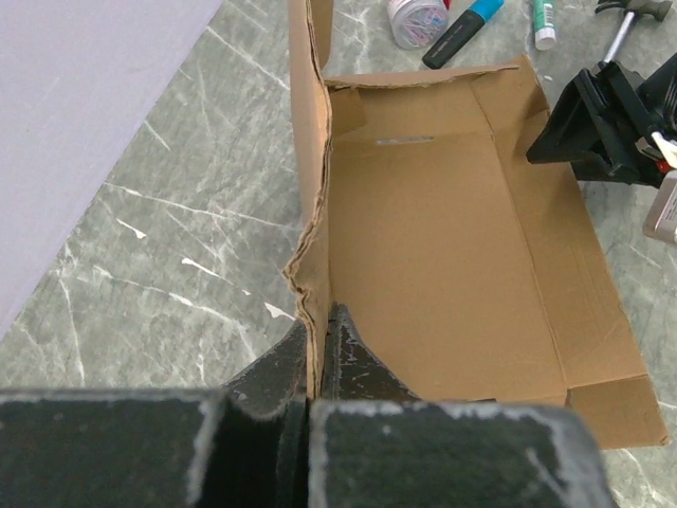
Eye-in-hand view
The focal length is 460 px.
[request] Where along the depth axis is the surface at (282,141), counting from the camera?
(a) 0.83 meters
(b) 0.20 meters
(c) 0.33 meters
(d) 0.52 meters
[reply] d
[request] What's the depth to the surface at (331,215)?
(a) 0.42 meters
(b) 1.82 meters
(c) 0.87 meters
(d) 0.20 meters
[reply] a
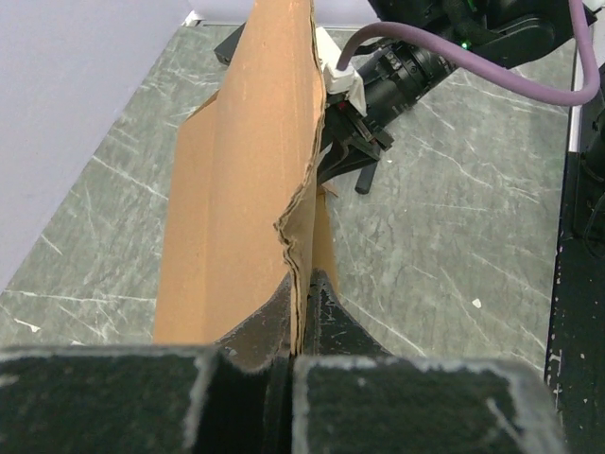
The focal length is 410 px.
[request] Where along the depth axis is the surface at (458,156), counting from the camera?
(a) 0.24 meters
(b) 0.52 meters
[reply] b
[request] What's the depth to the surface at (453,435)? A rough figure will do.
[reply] 0.03 meters
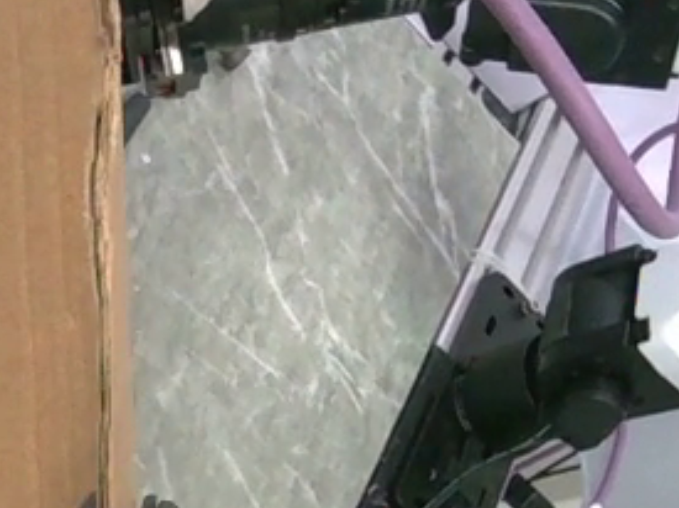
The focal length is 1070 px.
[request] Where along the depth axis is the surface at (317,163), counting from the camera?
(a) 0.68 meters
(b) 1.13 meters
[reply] a
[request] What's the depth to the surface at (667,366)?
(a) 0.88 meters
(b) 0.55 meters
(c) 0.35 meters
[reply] b
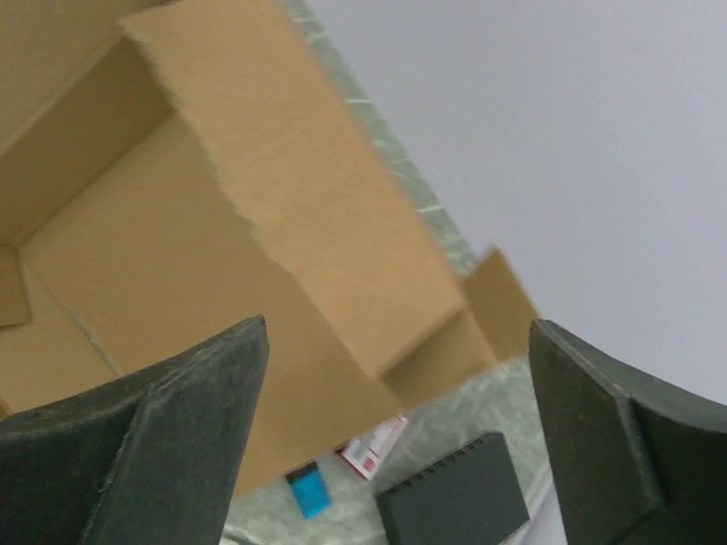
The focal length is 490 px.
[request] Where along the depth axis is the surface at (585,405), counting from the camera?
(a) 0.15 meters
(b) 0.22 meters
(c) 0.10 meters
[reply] c
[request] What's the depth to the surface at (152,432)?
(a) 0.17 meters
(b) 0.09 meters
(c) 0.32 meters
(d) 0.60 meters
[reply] b
